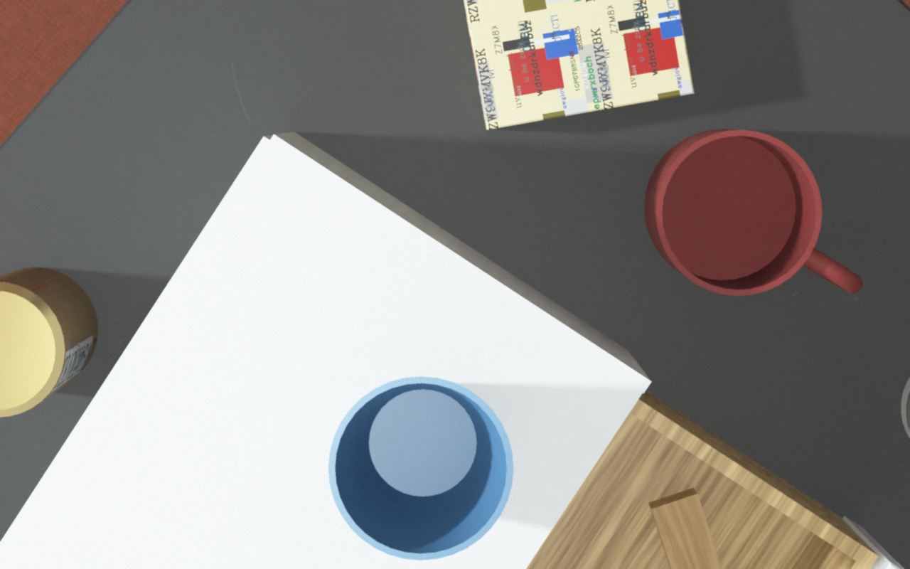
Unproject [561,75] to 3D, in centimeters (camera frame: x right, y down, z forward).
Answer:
(5.5, -10.7, 126.2)

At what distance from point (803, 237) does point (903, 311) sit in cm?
8.9

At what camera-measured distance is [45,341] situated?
118.8cm

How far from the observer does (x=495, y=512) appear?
107.3 centimetres

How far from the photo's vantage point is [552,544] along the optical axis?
1.309 m

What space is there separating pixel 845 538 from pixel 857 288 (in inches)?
5.28

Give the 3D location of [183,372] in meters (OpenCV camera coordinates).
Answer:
(-0.128, 0.041, 1.156)

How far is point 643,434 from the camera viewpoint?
1305 millimetres

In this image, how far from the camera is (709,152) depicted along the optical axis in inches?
51.19

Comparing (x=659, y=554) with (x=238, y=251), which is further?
(x=659, y=554)

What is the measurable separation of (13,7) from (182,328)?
0.993 m

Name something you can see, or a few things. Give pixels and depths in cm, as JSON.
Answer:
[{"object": "mug", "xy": [739, 213], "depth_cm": 130.3}]

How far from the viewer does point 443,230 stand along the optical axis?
1298 mm

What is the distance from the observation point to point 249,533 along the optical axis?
3.812 ft

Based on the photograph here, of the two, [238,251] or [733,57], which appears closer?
[238,251]

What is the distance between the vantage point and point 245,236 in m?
1.152

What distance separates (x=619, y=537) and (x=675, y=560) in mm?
36
